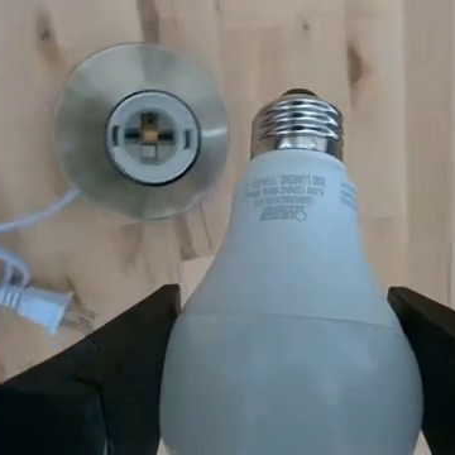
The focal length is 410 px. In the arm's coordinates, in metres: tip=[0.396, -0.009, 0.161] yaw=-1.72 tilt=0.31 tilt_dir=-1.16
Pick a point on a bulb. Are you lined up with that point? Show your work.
Bulb: pixel (292, 378)
Going straight down, the gripper lands at: (290, 300)
Gap right in the image ≈ -0.013 m
Gap up in the image ≈ 0.000 m
Image right, in the arm's axes = (cos(yaw), sin(yaw)) = (cos(-1.72), sin(-1.72)) = (-0.149, -0.989)
Image up, in the arm's axes = (-sin(yaw), cos(yaw)) = (0.989, -0.149)
Move = gap right × image right + gap up × image up = -0.013 × (-0.149, -0.989) + 0.000 × (0.989, -0.149) = (0.002, 0.013) m
Target = tip + move = (0.396, -0.009) + (0.002, 0.013) = (0.398, 0.004) m
Distance to move = √(0.002² + 0.013²) = 0.013 m
Lined up (within 0.02 m)? 0.013 < 0.02, so yes
